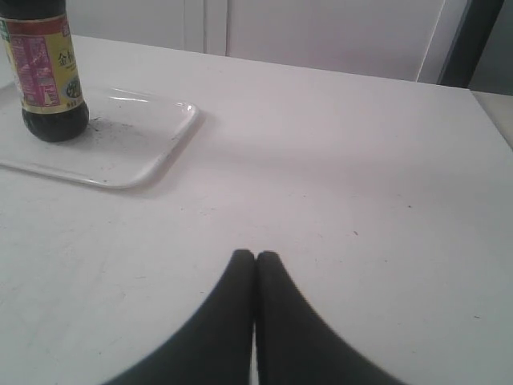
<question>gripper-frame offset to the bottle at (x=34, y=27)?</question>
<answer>Left: 0.198m / up: 0.072m / forward: 0.290m.</answer>
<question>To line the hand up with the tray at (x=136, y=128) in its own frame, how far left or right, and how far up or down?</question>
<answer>Left: 0.138m / down: 0.040m.</answer>
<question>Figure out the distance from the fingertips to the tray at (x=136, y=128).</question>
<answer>0.392m.</answer>
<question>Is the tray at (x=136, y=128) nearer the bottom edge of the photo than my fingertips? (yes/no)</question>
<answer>No.</answer>
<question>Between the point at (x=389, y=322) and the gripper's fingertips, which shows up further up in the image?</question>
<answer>The gripper's fingertips.</answer>
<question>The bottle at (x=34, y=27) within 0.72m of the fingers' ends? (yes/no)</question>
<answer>Yes.</answer>
